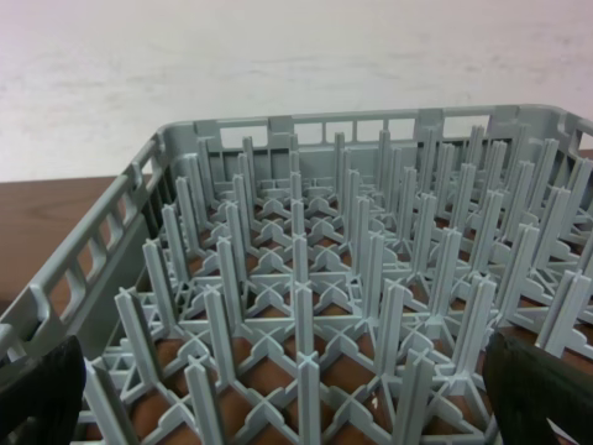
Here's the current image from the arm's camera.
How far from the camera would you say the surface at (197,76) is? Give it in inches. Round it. 21 in
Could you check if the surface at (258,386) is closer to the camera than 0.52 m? yes
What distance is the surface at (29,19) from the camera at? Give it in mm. 500 mm
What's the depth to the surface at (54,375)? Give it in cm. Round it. 8 cm
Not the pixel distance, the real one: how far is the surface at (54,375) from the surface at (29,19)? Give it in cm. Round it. 59 cm
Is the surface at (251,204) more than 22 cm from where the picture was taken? yes
